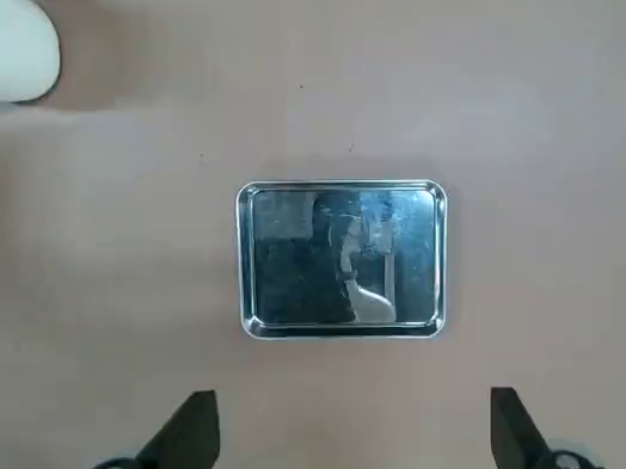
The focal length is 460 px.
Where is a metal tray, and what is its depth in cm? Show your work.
Pixel: (343, 257)
Opposite edges: (239, 260), (446, 258)
Size in the image = sqrt((446 - 239)^2 + (260 - 258)^2) = 207 px
Physical size: about 26.9 cm
Distance = focal length * physical size / size in the image = 460 * 26.9 / 207 = 59.8 cm
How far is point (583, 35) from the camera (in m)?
0.579
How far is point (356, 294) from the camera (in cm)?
60.8
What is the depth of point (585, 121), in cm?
59.0
